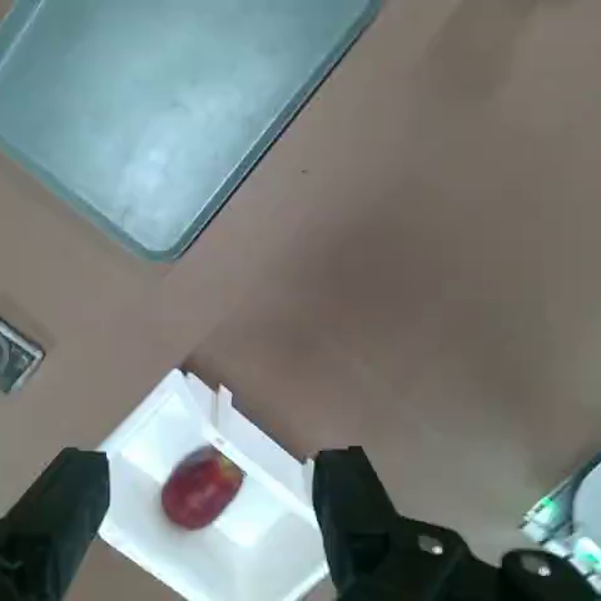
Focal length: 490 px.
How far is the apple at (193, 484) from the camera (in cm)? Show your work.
Real size ≈ 6.5 cm
Endpoints: (175, 468), (222, 510)
Size in pixels = sqrt((222 - 175)^2 + (510 - 468)^2) = 63 px
Distance = focal length * real size / size in pixels = 490 * 6.5 / 63 = 50.6 cm
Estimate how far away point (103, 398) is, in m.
0.53
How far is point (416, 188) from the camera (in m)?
0.48
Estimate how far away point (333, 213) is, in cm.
48.4
